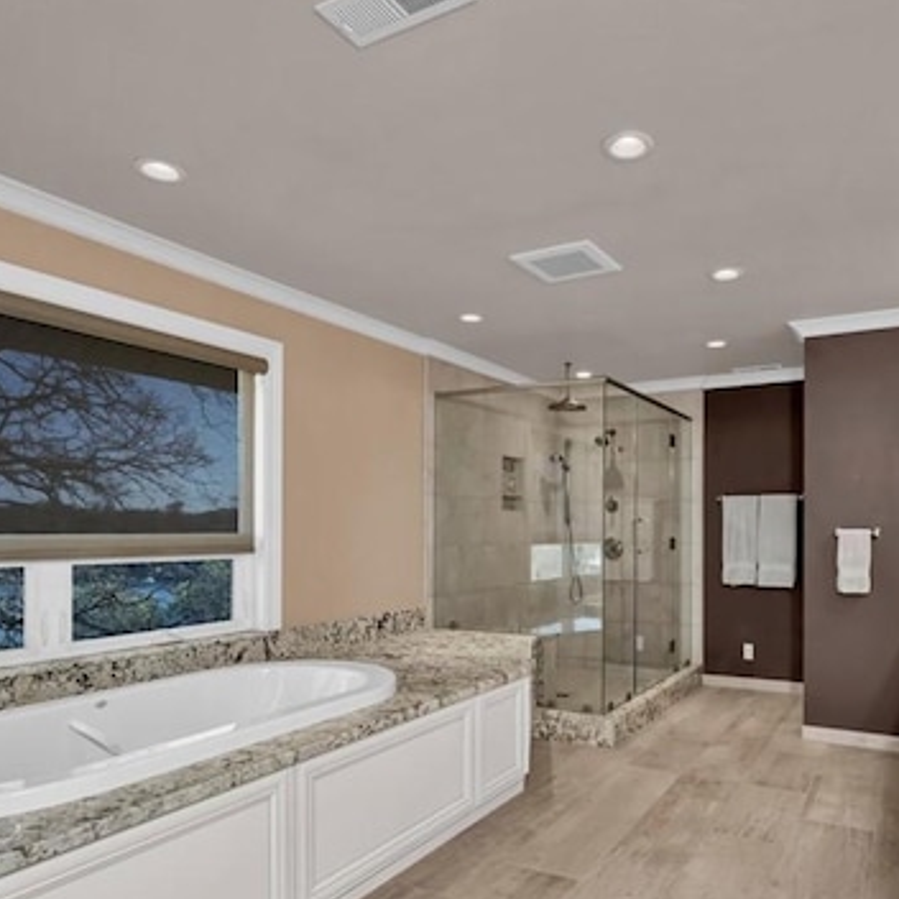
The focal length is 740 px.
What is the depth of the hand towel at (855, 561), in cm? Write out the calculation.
Edge pixels: (855, 528), (854, 596)
Real size ≈ 38.1 cm
Size in the image = √((855 − 854)² + (596 − 528)²) = 68 px
Depth = focal length × real size ÷ size in the image = 740 × 38.1 ÷ 68 = 414.6 cm
